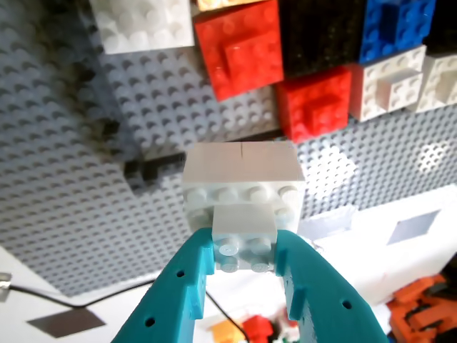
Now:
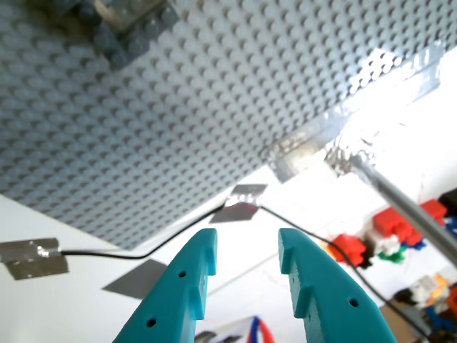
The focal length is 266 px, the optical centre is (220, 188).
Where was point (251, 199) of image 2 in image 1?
hidden
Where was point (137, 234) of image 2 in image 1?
[83, 285]
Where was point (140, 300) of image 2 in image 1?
[58, 339]
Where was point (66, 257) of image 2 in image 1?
[11, 291]
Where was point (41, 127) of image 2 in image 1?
[48, 201]
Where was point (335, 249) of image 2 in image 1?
[249, 326]
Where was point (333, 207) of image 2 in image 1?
[255, 294]
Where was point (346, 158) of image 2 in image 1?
hidden
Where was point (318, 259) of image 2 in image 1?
on the gripper
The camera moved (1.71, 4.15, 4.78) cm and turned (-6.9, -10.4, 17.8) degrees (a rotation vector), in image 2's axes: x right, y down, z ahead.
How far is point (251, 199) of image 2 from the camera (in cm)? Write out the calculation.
Match in image 1: hidden, so can't triangulate
Estimated depth ≈ 21.8 cm
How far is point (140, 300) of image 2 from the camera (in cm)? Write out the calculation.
Match in image 1: (58, 339)
Lens distortion: small
Without the rotation = (58, 339) rotated by (6.9, 10.4, -17.8) degrees = (166, 320)
Parallax in x = 166 − 140 = 26 px
Pixels from centre = 166 − 220 = -54 px
Depth = (focal length × move right − pixels from centre × move ahead) / parallax = (266 × 1.71 − (-54) × 4.78) / 26 = (454.86 − (-258.12)) / 26 = 712.98 / 26 = 27.4 cm
